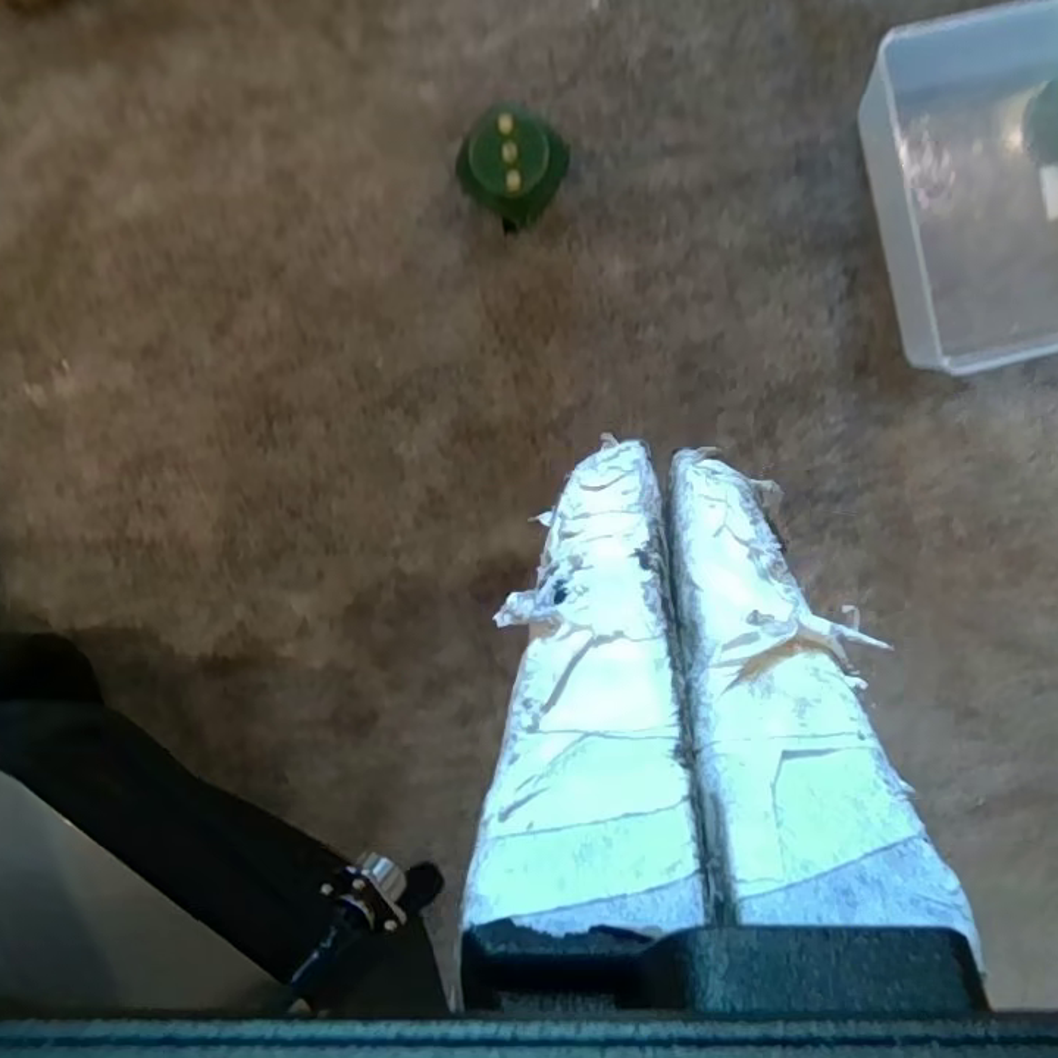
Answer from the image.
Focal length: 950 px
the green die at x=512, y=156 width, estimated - 5.8 cm
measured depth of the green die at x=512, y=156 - 52.1 cm
